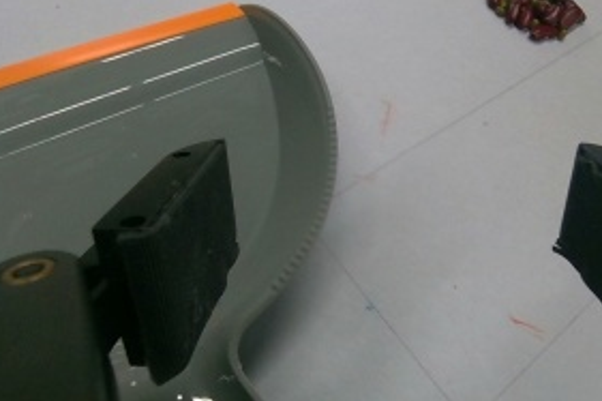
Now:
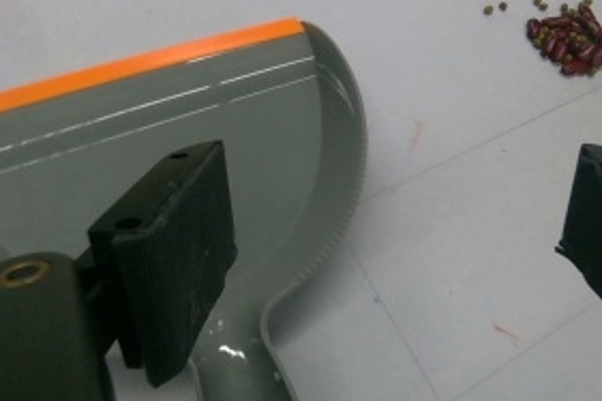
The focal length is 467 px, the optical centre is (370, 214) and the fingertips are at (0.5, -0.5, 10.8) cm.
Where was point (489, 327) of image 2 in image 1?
[506, 320]
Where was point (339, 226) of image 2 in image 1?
[313, 224]
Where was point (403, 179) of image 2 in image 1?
[380, 165]
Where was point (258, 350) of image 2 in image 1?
[231, 389]
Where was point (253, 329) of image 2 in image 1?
[222, 363]
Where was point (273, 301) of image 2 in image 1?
[242, 324]
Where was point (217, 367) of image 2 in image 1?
out of view
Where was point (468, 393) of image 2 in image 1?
out of view
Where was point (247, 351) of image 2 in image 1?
[216, 394]
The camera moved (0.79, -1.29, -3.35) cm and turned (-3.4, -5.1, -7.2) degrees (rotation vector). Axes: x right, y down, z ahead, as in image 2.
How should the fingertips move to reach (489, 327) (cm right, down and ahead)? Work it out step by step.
Same point in image 1: (506, 320)
Lens distortion: small
Without the rotation = (506, 320) rotated by (3.4, 5.1, 7.2) degrees = (537, 313)
Shift in x = 537 - 489 = 48 px
Pixels from centre = 537 - 370 = 167 px
Depth = (focal length · move right - pixels from centre · move ahead) / shift = (467 · 0.79 - 167 · (-3.35)) / 48 = (368.93 - (-559.45)) / 48 = 928.38 / 48 = 19.3 cm
Right of the camera = (x - centre x) · depth / focal length = (489 - 370) · 19.3 / 467 = 4.9 cm
Down from the camera = (y - centre y) · depth / focal length = (327 - 214) · 19.3 / 467 = 4.7 cm
From the fingertips = (right, down, depth) - fingertips = (4.9, 4.7, 19.3) - (0.5, -0.5, 10.8) = (4.4, 5.2, 8.5) cm
Between the fingers? no
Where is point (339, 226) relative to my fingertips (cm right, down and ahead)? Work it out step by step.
Same point in image 1: (313, 224)
Lens distortion: small
Without the rotation = (313, 224) rotated by (3.4, 5.1, 7.2) degrees = (356, 192)
Shift in y = 192 - 226 = -34 px
Pixels from centre = 192 - 214 = -22 px
Depth = (focal length · move down - pixels from centre · move ahead) / shift = (467 · (-1.29) - (-22) · (-3.35)) / (-34) = (-602.43 - 73.7) / (-34) = -676.13 / (-34) = 19.9 cm
Right of the camera = (x - centre x) · depth / focal length = (339 - 370) · 19.9 / 467 = -1.3 cm
Down from the camera = (y - centre y) · depth / focal length = (226 - 214) · 19.9 / 467 = 0.5 cm
From the fingertips = (right, down, depth) - fingertips = (-1.3, 0.5, 19.9) - (0.5, -0.5, 10.8) = (-1.8, 1.0, 9.1) cm
Between the fingers? no
